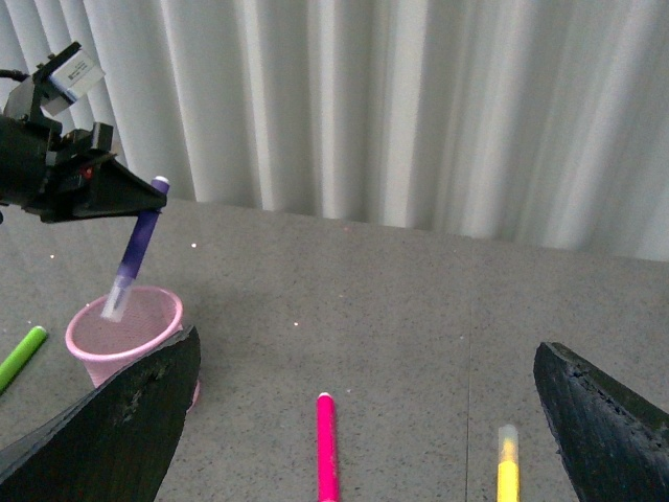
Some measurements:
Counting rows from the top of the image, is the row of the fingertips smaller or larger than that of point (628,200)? Larger.
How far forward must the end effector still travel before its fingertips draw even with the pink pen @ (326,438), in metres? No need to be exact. About 0.15 m.
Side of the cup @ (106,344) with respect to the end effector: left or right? Left.
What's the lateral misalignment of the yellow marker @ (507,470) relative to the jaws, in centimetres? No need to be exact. Right by 12 cm.
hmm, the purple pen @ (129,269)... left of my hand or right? Left.
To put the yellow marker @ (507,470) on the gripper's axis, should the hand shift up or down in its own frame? Down.
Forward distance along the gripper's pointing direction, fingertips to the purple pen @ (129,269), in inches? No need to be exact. About 9 in.
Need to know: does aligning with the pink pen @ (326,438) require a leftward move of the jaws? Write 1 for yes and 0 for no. 1
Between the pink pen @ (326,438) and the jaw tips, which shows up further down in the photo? The pink pen @ (326,438).
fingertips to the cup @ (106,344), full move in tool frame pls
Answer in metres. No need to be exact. Left by 0.21 m; down by 0.18 m; forward by 0.20 m.
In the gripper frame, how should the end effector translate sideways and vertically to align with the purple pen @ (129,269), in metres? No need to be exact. Left by 0.19 m; down by 0.12 m.
